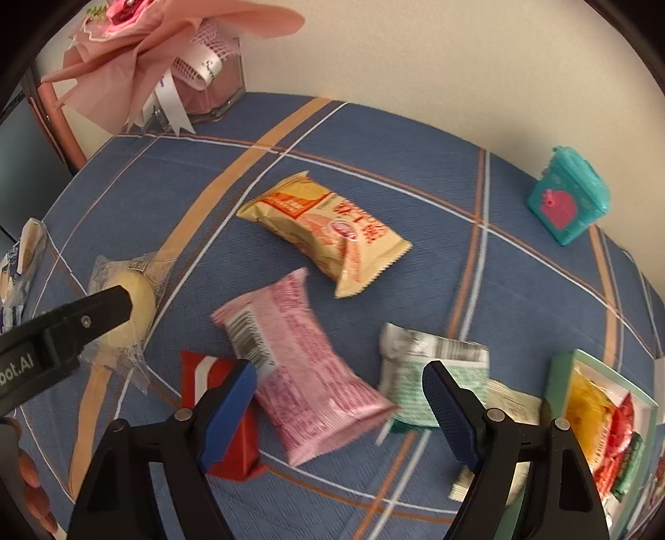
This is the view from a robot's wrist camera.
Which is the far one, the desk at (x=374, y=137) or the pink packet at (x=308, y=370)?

The desk is more distant.

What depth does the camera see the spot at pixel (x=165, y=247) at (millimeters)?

Roughly 178 millimeters.

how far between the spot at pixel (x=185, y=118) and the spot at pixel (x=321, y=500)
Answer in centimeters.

About 38.8 centimeters apart.

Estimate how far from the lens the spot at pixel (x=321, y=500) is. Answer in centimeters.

That's 11.5 centimeters.

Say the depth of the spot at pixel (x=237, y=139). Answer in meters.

0.237 meters, roughly.

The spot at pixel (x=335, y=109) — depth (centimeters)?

Close to 26.7 centimeters.

